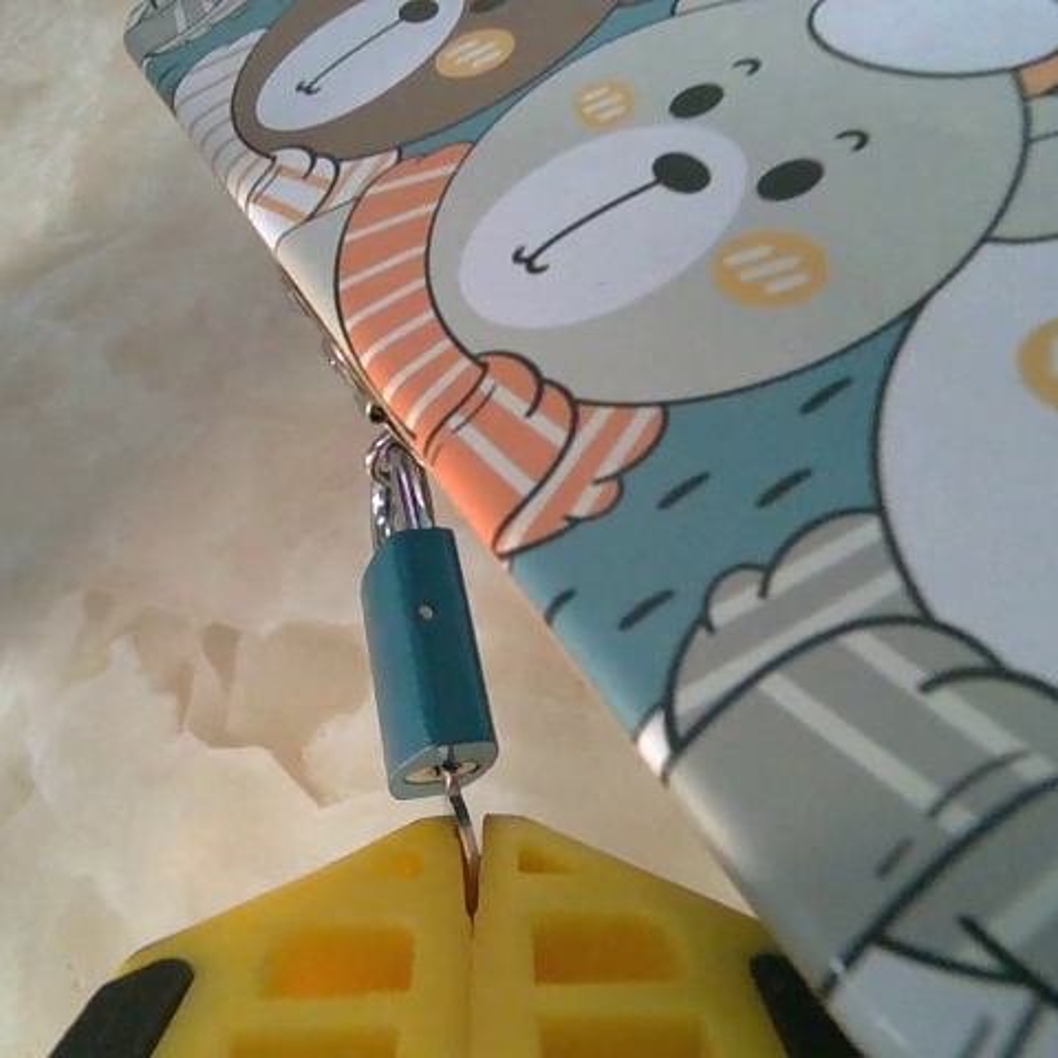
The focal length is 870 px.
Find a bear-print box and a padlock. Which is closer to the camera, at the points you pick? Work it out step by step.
Bear-print box: at (754, 307), depth ≈ 5.6 cm
Padlock: at (430, 695), depth ≈ 8.5 cm
Comparison: 5.6 < 8.5
Closer: bear-print box
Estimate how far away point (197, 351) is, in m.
0.211
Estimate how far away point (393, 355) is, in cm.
6.8
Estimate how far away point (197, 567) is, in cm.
17.3
